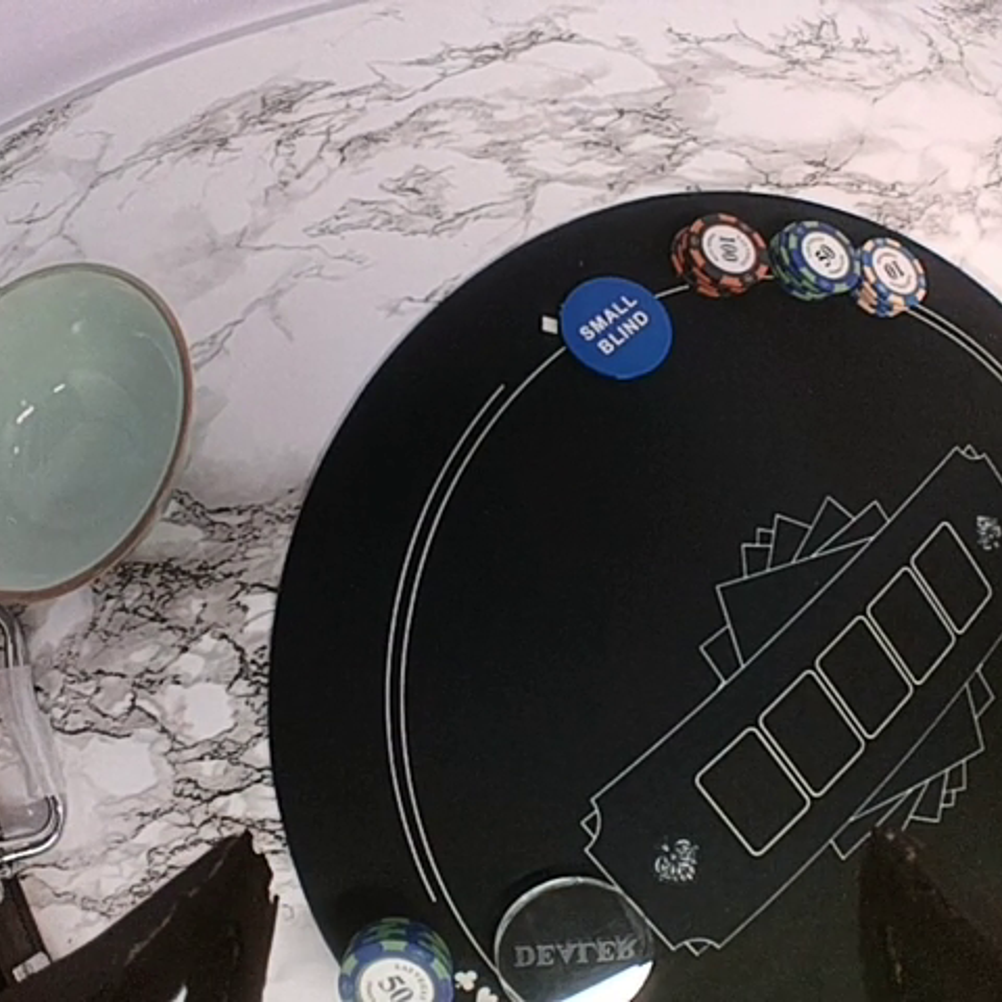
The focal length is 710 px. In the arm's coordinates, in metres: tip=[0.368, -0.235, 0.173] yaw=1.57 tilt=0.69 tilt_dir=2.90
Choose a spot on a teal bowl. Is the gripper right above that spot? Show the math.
Teal bowl: at (49, 422)
Where the gripper would land: (481, 762)
Gap right in the picture ≈ -0.171 m
Gap up in the picture ≈ 0.120 m
Picture right, in the arm's axes = (cos(yaw), sin(yaw)) = (cos(1.57), sin(1.57)) = (0.001, 1.000)
Picture up, in the arm's axes = (-sin(yaw), cos(yaw)) = (-1.000, 0.001)
Move = gap right × picture right + gap up × picture up = -0.171 × (0.001, 1.000) + 0.120 × (-1.000, 0.001) = (-0.120, -0.171) m
Goal = tip + move = (0.368, -0.235) + (-0.120, -0.171) = (0.248, -0.406) m
Length of the move = √((-0.120)² + (-0.171)²) = 0.209 m
Lined up (within 0.02 m)? 0.209 ≥ 0.02, so no
